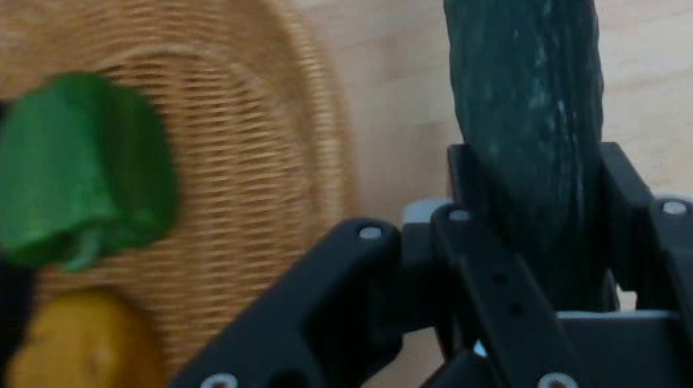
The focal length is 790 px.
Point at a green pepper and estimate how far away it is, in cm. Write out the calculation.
Pixel: (83, 171)
Endpoints: (76, 72), (87, 265)
Apparent size = sqrt((87 - 76)^2 + (265 - 72)^2) = 193 px
Physical size ≈ 8.5 cm
Depth = focal length * physical size / apparent size = 790 * 8.5 / 193 = 34.8 cm
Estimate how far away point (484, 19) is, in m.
0.174
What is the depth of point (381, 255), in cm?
14.0
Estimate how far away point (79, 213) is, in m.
0.326
